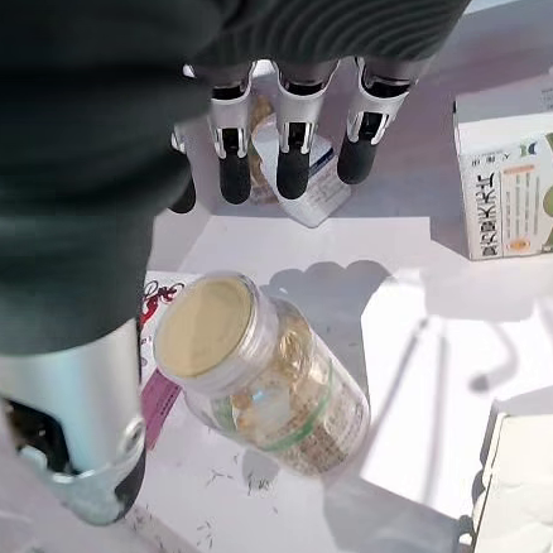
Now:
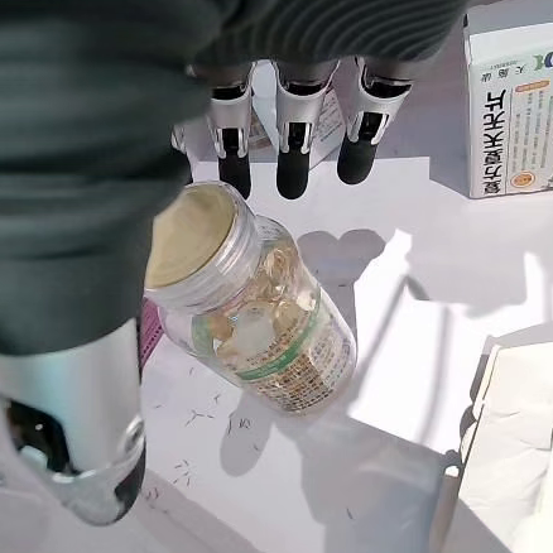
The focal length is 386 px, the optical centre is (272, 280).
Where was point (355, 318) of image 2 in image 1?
[366, 379]
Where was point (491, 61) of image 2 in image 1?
[479, 150]
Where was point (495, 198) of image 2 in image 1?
[493, 260]
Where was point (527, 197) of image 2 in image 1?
[523, 260]
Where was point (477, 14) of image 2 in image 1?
[465, 102]
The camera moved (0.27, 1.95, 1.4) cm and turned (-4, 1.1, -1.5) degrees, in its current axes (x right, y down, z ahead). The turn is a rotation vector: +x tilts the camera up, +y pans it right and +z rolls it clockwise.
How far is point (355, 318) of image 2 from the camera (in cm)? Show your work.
Match in image 1: (366, 379)
Lens distortion: small
Corrected for the turn = (366, 379) rotated by (4, -1.1, 1.5) degrees = (355, 353)
Parallax in y = 353 − 318 = 35 px
Pixels from centre = 353 − 280 = 73 px
Depth = (focal length × move down − pixels from centre × move ahead) ÷ parallax = (386 × 1.95 − 73 × 1.4) ÷ 35 = (752.7 − 102.2) ÷ 35 = 650.5 ÷ 35 = 18.6 cm
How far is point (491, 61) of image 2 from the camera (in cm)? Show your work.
Match in image 1: (479, 150)
Lens distortion: small
Corrected for the turn = (479, 150) rotated by (4, -1.1, 1.5) degrees = (478, 126)
Parallax in y = 126 − 61 = 65 px
Pixels from centre = 126 − 280 = -154 px
Depth = (focal length × move down − pixels from centre × move ahead) ÷ parallax = (386 × 1.95 − (-154) × 1.4) ÷ 65 = (752.7 − (-215.6)) ÷ 65 = 968.3 ÷ 65 = 14.9 cm
